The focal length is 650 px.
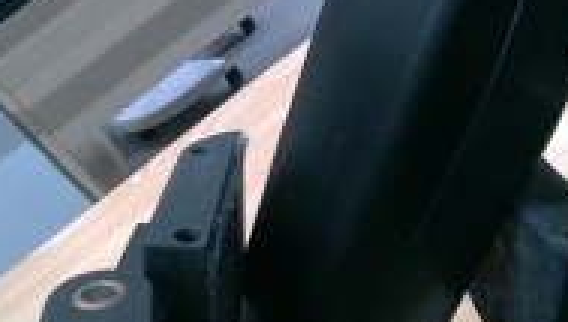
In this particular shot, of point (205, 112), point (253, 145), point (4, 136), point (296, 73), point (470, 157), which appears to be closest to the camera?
point (470, 157)

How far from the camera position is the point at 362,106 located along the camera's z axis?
80 millimetres

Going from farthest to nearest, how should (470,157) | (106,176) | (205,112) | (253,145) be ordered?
(205,112) → (106,176) → (253,145) → (470,157)

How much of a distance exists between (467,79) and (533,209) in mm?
21

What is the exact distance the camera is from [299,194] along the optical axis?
87 mm

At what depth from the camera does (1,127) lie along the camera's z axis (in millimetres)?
1367

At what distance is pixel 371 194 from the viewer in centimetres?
7.6

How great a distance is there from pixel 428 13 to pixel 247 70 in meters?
1.995

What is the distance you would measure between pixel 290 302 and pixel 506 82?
0.123 feet

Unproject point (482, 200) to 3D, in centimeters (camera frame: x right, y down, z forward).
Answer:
(2.3, 0.5, 7.7)

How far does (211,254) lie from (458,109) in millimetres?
32

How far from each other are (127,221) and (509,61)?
0.448m

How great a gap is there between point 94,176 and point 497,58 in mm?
1548

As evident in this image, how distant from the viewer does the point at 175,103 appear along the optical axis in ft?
6.456

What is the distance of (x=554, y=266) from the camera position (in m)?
0.074

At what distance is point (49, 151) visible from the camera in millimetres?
1441

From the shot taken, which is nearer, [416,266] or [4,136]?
[416,266]

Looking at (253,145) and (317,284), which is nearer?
(317,284)

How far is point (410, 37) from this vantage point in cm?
7.5

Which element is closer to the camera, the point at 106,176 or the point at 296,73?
the point at 296,73

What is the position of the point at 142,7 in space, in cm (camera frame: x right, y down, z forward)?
(-31.9, -34.7, 147.1)

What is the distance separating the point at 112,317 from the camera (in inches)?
2.61

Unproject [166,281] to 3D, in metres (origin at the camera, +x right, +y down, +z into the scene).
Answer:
(-0.013, 0.013, 0.073)
